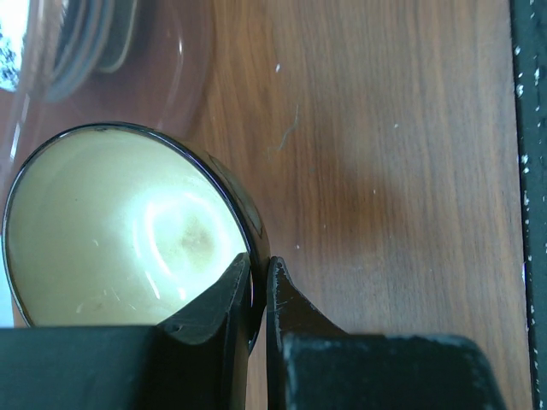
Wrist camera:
Let me know the depth of point 439,324. (in centimeters)
22.9 cm.

Judging by depth only, is point 365,45 nearer to the viewer than point 104,184? Yes or no?
No.

camera to point 494,204 distance pls
(in centimeters)
20.9 cm.

If you stretched a string from point 494,204 straight to point 365,45, how long would it be in centimeters?
14.2 cm.

From the camera's point of view, is point 420,330 more than 20 cm away? Yes or no?
Yes.

Is point 33,259 in front of point 444,180, as seen from the camera? Yes or no?
Yes.

